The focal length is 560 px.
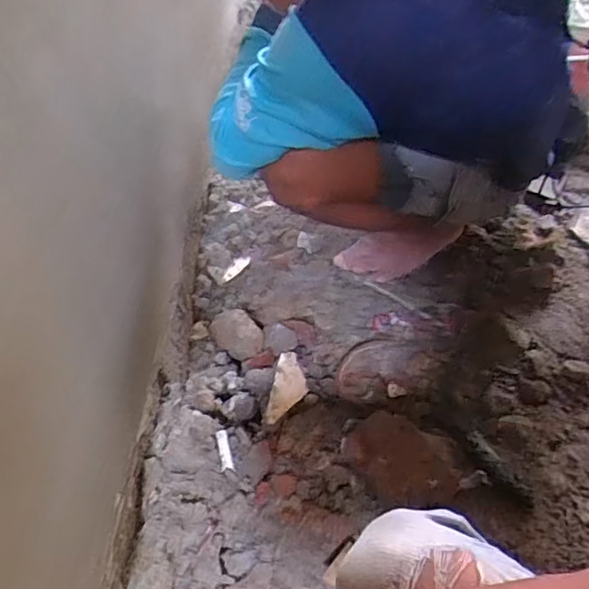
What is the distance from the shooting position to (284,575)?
0.79 meters

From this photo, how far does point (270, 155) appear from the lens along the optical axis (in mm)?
748

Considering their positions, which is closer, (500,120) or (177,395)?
(500,120)

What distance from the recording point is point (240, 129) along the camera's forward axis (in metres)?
0.72

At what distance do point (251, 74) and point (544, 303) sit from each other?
69.9cm

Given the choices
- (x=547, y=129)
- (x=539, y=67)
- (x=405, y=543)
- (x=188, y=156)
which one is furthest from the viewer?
(x=188, y=156)

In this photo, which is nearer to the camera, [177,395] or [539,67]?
[539,67]

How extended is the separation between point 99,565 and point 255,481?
0.869 ft

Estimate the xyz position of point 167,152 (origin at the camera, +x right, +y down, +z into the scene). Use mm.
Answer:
(-244, -272, 1066)

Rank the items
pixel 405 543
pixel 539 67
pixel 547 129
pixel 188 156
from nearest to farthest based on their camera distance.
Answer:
pixel 405 543, pixel 539 67, pixel 547 129, pixel 188 156

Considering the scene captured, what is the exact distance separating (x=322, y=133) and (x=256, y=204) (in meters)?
0.55

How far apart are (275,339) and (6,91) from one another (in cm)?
64.8

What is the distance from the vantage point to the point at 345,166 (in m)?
0.80

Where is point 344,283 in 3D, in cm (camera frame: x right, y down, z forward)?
(10.1, -2.2, 113.0)

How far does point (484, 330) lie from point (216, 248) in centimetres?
56.2

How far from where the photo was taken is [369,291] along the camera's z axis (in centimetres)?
110.6

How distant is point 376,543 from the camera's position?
0.45m

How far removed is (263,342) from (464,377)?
364 millimetres

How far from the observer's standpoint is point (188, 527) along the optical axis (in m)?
0.82

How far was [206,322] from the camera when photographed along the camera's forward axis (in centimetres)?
111.4

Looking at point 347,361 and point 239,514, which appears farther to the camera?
point 347,361

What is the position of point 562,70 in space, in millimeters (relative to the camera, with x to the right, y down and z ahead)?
(407, -340, 845)

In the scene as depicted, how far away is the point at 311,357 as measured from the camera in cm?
103.1
